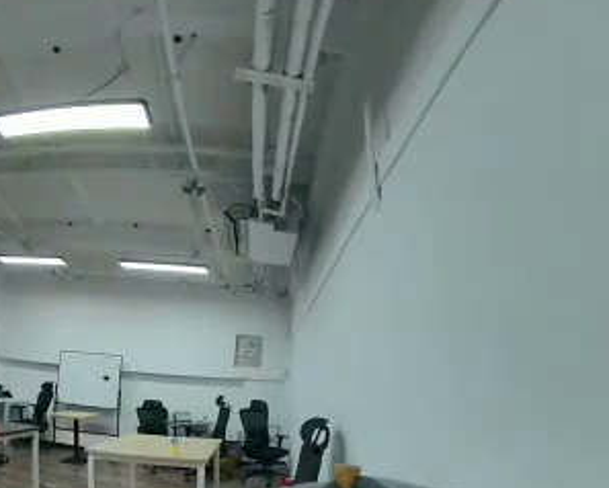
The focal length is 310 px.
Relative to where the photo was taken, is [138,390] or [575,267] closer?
[575,267]

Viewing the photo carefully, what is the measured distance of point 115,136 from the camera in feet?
9.395

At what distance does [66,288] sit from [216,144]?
413.5 centimetres

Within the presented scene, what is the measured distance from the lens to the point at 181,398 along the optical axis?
177.86 inches

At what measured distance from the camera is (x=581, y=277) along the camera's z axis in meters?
0.324

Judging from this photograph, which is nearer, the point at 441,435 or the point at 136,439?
the point at 441,435

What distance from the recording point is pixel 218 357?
15.978 ft

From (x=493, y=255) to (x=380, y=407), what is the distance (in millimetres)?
711

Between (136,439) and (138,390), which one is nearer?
(136,439)

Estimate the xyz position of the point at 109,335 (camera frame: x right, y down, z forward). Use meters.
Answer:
(-3.335, 1.368, 4.707)

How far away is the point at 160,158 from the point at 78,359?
149.51 inches

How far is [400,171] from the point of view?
3.579ft

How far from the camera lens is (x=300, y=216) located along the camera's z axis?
3192 mm

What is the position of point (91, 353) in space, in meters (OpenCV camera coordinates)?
(-3.638, 1.625, 4.508)

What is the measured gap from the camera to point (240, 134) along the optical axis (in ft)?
9.654

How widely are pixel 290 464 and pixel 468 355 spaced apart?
4289 millimetres

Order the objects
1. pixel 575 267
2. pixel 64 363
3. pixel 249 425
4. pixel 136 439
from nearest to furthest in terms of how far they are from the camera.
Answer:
pixel 575 267 < pixel 136 439 < pixel 249 425 < pixel 64 363

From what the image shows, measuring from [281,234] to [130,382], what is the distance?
3750 mm

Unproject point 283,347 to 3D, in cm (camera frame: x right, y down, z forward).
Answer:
(-38.6, 177.5, 514.8)

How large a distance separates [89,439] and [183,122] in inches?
197.96

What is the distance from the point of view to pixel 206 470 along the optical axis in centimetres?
354.4

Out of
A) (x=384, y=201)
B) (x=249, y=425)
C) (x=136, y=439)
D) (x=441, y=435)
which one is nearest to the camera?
(x=441, y=435)

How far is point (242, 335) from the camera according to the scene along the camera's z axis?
200.22 inches
